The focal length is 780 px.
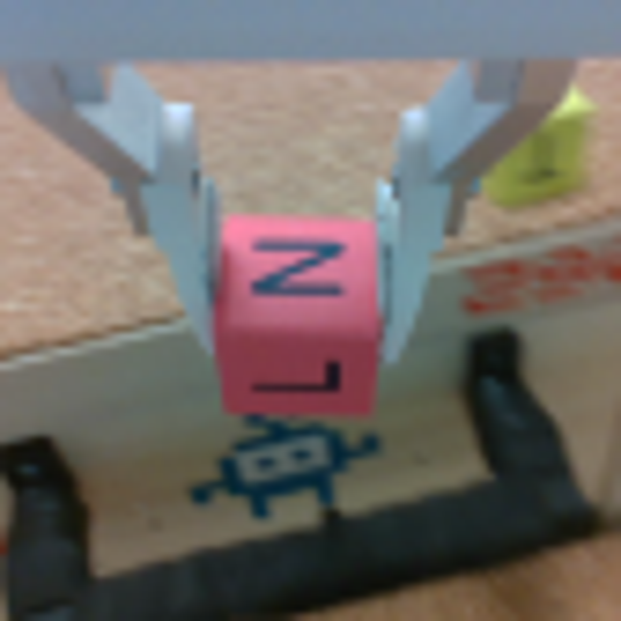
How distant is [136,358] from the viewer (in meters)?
0.281

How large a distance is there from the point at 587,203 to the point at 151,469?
0.203 meters

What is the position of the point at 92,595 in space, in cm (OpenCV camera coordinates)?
(-7.5, 9.5, 26.2)

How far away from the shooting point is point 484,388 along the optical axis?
30.9cm

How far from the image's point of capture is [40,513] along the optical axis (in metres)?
0.292

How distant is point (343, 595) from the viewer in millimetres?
270

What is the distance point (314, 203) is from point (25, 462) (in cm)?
14.8

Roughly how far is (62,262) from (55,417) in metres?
0.058

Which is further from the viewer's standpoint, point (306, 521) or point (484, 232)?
point (306, 521)

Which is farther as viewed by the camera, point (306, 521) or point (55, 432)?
point (306, 521)

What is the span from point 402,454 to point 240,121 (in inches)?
6.62

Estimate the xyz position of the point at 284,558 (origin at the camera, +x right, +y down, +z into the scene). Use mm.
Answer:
(-12, 85, 269)

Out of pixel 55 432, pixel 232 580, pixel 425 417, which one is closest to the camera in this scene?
pixel 232 580

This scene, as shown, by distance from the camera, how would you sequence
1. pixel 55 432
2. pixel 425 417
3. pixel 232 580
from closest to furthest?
pixel 232 580 → pixel 55 432 → pixel 425 417

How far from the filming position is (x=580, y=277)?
299mm

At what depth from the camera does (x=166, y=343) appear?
278mm

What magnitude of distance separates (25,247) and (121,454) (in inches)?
3.56

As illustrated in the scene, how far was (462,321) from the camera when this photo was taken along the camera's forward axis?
303 millimetres

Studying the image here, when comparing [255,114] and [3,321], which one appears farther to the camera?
[255,114]

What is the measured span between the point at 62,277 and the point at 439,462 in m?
0.190

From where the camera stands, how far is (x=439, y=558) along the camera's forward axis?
0.269m

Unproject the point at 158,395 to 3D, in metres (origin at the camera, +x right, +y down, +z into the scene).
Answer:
(-0.061, 0.032, 0.297)

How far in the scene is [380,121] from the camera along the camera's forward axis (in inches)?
13.36
